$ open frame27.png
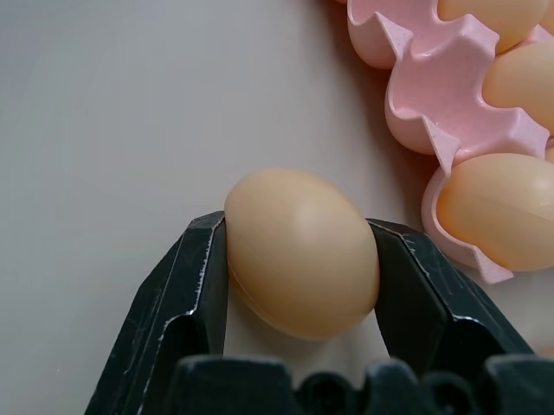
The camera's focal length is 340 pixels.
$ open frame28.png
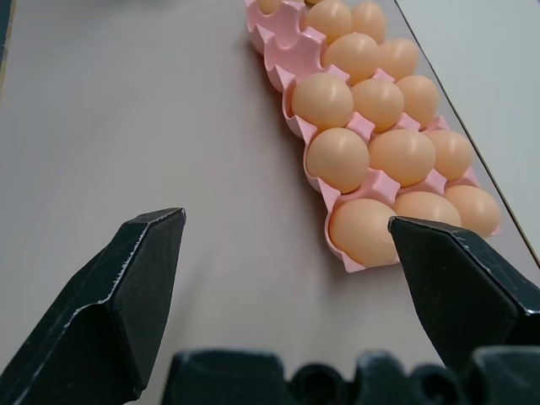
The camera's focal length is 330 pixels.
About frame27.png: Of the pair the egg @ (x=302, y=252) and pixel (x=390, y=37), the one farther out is pixel (x=390, y=37).
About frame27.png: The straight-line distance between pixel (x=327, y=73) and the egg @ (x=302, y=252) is 10.4 cm.
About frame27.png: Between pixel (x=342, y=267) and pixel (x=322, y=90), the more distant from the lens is pixel (x=322, y=90).
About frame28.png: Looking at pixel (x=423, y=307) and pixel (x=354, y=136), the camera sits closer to pixel (x=423, y=307).
